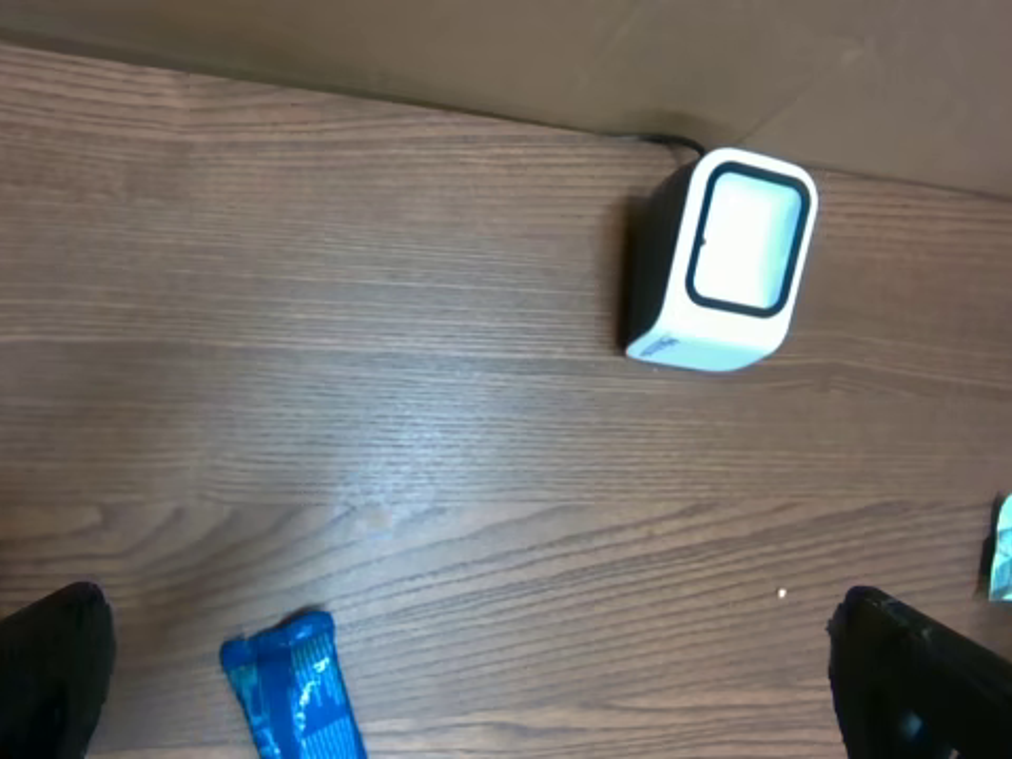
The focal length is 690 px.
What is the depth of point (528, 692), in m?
0.41
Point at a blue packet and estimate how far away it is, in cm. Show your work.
Location: (279, 665)
Edge pixels: (243, 708), (341, 684)
Span in pixels = sqrt((341 - 243)**2 + (708 - 684)**2) = 101 px
Real span ~ 5.1 cm
Distance = focal length * real span / span in pixels = 690 * 5.1 / 101 = 34.8 cm
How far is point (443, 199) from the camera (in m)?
0.44
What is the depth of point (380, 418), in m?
0.41
